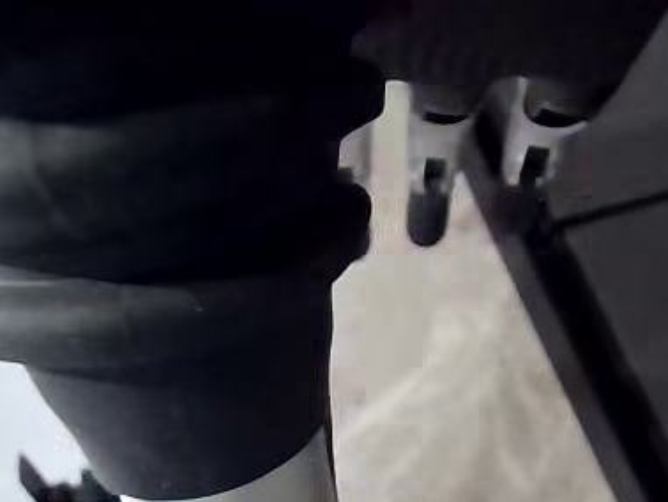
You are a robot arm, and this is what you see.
Does the camera see the spot at pixel 594,83 from a shorter distance than the spot at pixel 352,227? True or false? False
Does the camera see the spot at pixel 433,135 from a shorter distance than the spot at pixel 158,453? True or false? False
Does the camera see the spot at pixel 53,145 from a shorter distance than the spot at pixel 509,34? True or false? True
Estimate depth: the spot at pixel 204,474. ~2.4 inches
distance from the spot at pixel 509,34 to the spot at pixel 594,83? ~1.0 inches
